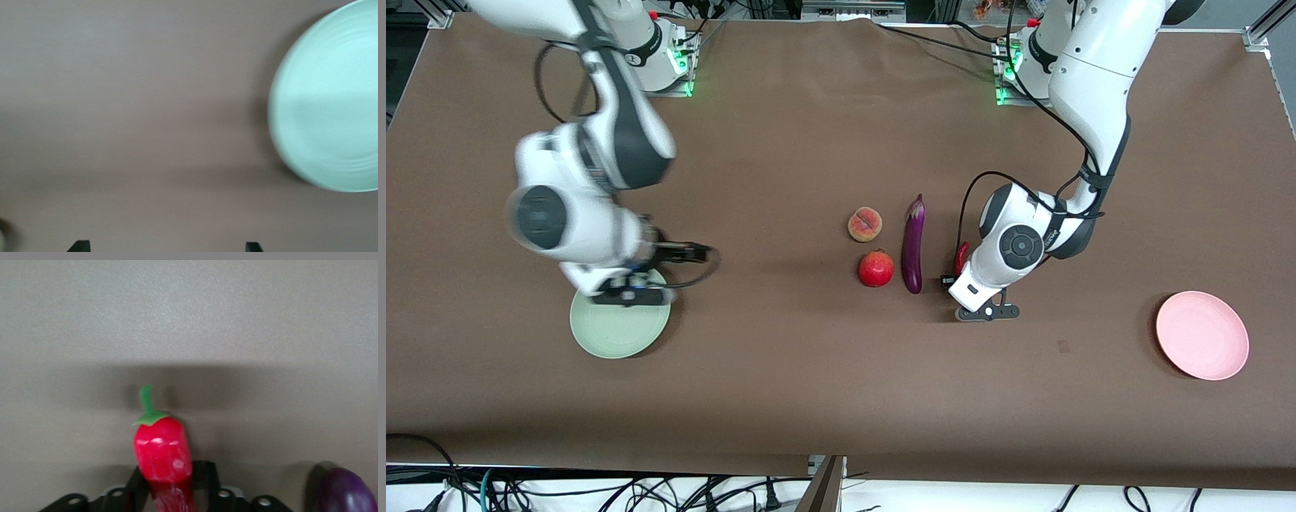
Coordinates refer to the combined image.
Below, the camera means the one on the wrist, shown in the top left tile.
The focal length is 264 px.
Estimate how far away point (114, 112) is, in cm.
34.9
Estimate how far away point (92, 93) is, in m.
0.34
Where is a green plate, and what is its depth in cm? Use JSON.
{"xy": [343, 97], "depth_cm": 32.0}
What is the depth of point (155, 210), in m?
0.39
